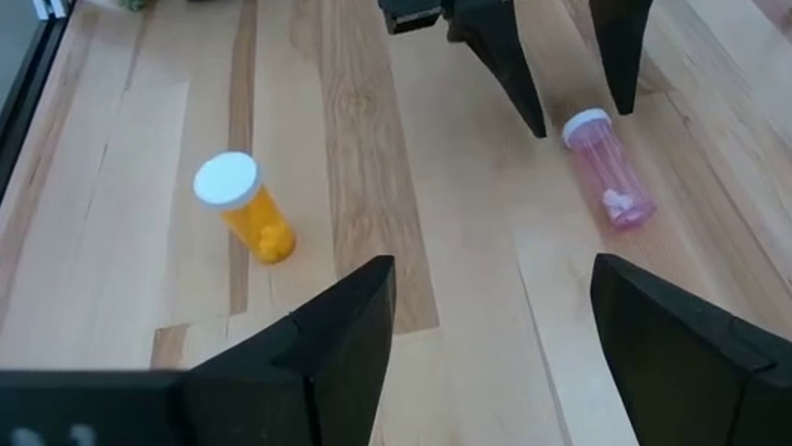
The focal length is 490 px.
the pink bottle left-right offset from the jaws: right by 8 cm
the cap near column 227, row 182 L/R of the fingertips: left
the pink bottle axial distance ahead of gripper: 16 cm
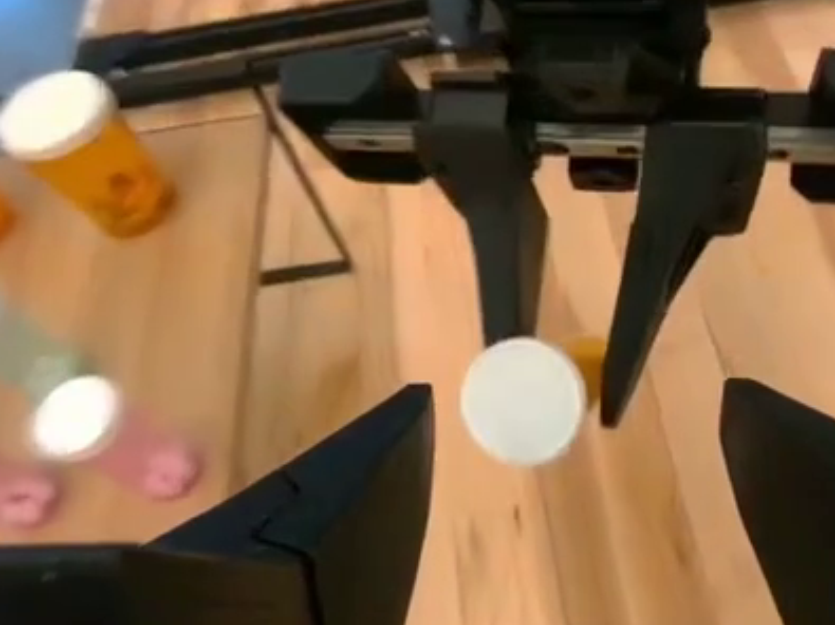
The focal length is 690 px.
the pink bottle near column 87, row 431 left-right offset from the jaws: left by 14 cm
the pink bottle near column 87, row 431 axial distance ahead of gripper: 8 cm
